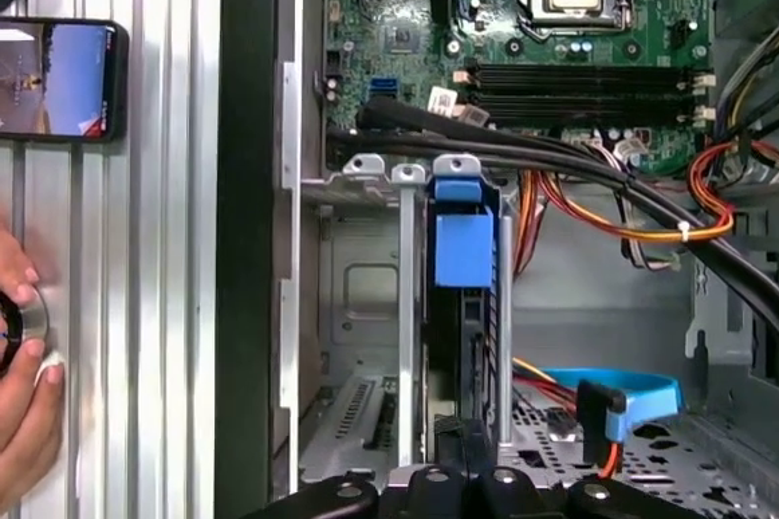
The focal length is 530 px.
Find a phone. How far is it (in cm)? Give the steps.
Location: (61, 79)
Opposite edges: (64, 19), (64, 141)
Span in pixels = 141 - 19 = 122 px
True span ≈ 8.0 cm
Distance = focal length · true span / span in pixels = 530 · 8.0 / 122 = 34.8 cm
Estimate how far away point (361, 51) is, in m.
0.340
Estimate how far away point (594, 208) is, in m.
0.354
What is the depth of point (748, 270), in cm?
24.4
